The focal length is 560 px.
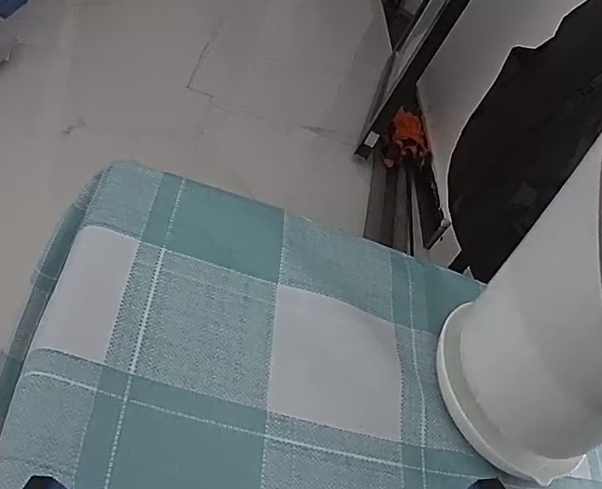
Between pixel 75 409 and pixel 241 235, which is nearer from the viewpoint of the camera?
pixel 75 409

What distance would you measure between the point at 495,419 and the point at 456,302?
0.097m

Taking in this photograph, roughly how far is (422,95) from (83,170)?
852mm

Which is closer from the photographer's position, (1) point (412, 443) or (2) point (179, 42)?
(1) point (412, 443)

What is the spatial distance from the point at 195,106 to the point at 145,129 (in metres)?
0.141

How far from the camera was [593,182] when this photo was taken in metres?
0.205

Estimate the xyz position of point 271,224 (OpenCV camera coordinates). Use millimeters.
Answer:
(-16, -11, 309)

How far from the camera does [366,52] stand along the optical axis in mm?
1615

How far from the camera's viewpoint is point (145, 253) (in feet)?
0.853

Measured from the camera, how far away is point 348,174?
3.706 ft

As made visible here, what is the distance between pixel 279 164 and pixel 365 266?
30.07 inches

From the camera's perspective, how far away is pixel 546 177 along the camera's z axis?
1.693 feet

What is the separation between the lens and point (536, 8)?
0.937m

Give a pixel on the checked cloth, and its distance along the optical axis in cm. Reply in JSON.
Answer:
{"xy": [190, 449], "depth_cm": 20.4}

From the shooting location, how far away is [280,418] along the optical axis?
231mm

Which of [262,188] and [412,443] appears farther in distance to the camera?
[262,188]

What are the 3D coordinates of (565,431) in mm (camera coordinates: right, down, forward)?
(124, 81, 228)

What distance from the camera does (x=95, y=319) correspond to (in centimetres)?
22.4
